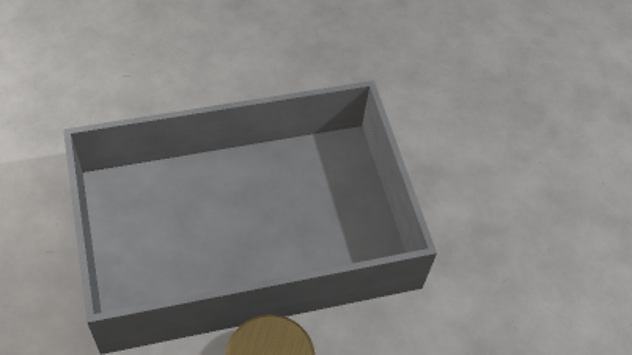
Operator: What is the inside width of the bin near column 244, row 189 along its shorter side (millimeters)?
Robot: 204
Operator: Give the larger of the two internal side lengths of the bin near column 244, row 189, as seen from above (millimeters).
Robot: 319
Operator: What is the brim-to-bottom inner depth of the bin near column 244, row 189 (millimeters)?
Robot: 73
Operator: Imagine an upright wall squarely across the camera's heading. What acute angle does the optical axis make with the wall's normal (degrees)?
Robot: 57
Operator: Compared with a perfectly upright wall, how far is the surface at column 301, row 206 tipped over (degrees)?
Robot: 90
